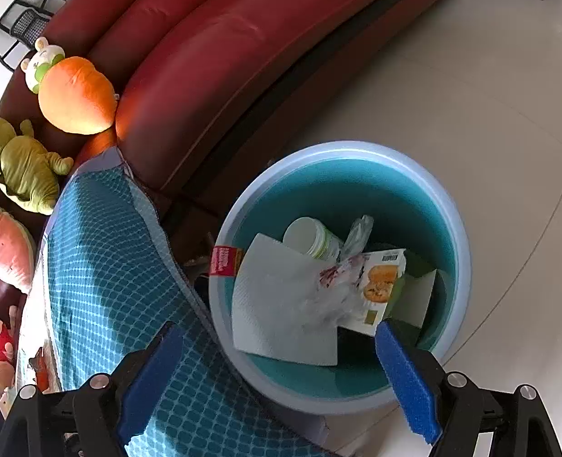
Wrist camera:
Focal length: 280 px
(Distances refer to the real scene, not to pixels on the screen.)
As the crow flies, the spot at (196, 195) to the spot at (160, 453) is 0.535 metres.
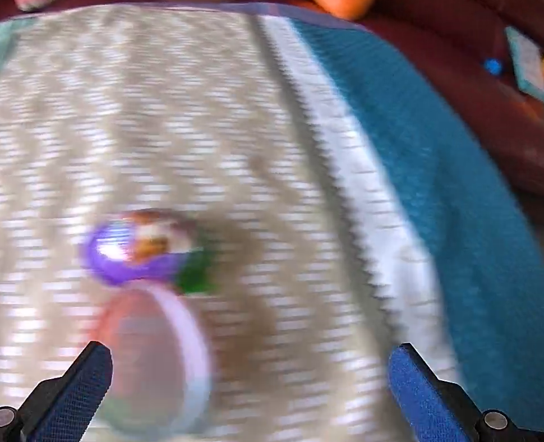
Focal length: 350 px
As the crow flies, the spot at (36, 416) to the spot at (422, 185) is 0.288 metres.
